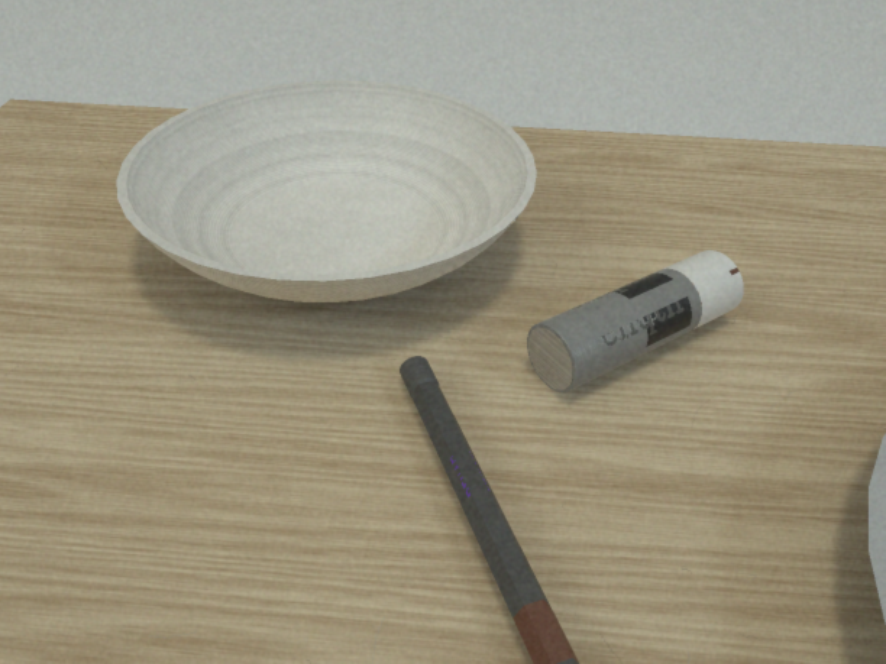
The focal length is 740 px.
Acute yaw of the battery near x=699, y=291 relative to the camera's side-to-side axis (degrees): 34
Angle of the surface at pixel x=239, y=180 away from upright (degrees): 56
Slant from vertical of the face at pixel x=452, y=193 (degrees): 56
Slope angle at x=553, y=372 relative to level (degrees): 90
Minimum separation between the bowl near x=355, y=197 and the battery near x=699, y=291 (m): 0.028
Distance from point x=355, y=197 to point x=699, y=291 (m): 0.134
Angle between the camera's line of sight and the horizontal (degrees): 40
